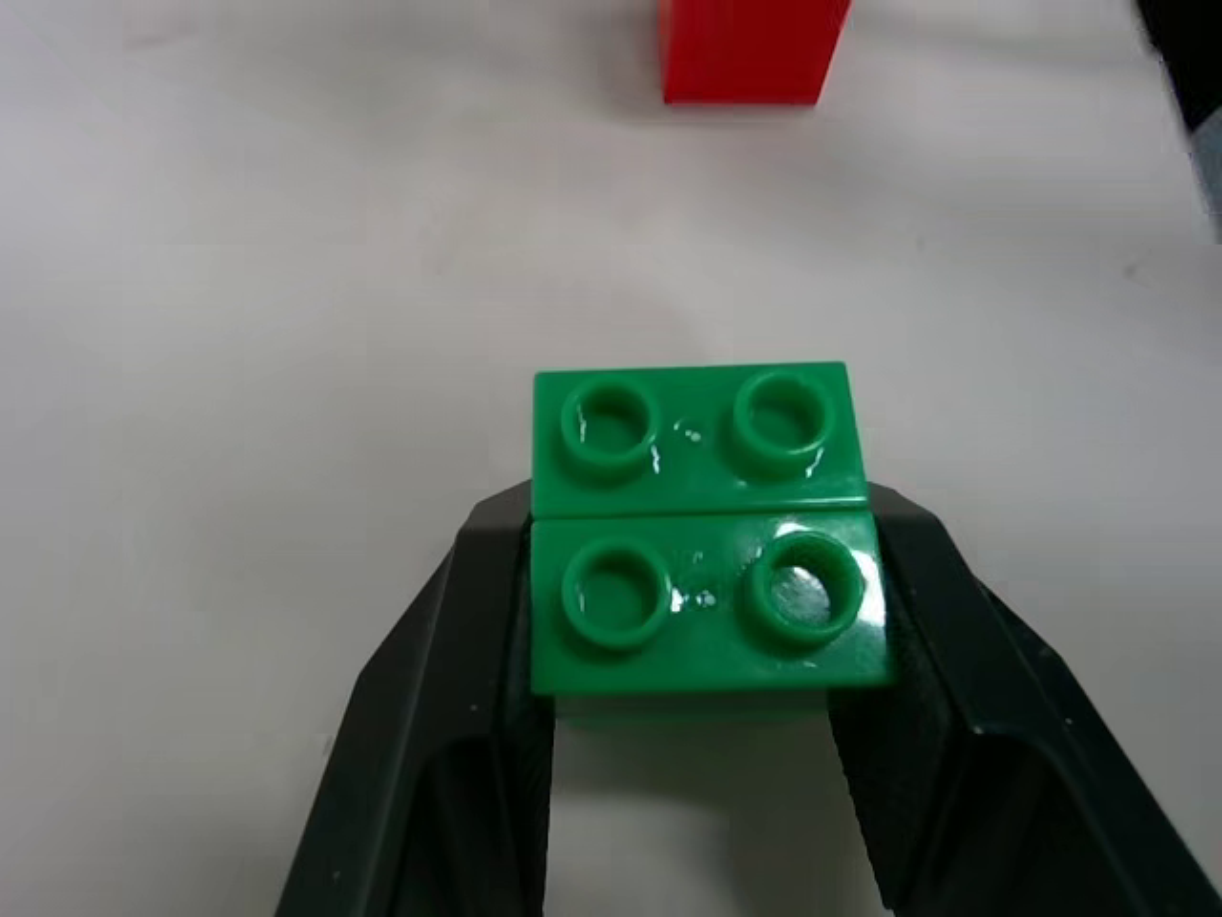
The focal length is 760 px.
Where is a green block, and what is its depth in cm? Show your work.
Position in the image: (701, 440)
Opposite edges: (535, 446), (855, 435)
Span in pixels = √((855 - 535)² + (446 - 435)²) = 320 px
Actual span ≈ 3.4 cm
Depth = focal length × actual span / span in pixels = 760 × 3.4 / 320 = 8.1 cm
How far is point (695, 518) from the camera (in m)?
0.075
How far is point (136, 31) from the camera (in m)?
0.151
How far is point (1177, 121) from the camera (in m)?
0.154
